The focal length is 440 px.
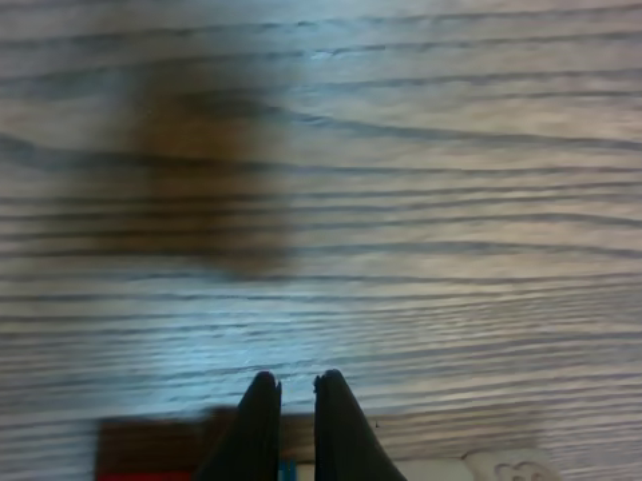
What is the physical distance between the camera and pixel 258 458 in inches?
2.38

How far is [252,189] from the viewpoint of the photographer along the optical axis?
0.108 metres

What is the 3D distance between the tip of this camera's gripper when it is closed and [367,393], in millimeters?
48

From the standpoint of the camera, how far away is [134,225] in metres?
0.104

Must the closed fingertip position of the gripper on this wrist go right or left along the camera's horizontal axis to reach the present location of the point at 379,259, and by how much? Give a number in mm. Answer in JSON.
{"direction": "right", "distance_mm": 23}

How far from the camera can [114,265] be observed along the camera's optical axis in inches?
4.17

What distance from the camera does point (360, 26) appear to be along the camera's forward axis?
102mm

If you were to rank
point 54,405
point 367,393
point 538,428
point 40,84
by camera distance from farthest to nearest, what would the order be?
point 538,428 > point 367,393 > point 54,405 > point 40,84

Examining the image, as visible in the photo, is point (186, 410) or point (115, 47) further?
point (186, 410)

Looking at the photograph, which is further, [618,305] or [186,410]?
[618,305]

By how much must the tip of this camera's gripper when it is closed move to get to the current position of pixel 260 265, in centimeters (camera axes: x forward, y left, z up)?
(2.0, 0.9, 2.7)

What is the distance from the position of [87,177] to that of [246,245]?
1.62 inches

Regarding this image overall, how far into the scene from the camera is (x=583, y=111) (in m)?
0.122

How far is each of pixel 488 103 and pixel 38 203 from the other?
0.114m

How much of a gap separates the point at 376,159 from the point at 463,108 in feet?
0.084

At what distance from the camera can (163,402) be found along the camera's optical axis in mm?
121

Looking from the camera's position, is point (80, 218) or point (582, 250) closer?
point (80, 218)

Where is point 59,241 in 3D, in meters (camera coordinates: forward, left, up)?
(0.101, 0.063, 0.000)

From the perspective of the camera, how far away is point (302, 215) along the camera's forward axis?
0.370ft

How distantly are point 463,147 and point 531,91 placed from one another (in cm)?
2.3

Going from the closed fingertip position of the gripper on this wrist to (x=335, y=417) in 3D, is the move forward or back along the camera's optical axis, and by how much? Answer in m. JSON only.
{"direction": "back", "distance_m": 0.023}

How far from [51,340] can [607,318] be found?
16.8cm

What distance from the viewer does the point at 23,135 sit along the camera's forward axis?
92 mm

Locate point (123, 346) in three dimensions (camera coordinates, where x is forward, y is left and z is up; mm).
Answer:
(113, 53, -29)

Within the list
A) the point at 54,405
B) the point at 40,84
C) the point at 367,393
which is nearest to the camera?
the point at 40,84

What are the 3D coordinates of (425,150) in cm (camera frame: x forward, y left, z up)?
(11.5, -2.7, 2.3)

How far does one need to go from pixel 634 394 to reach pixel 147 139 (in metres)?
0.183
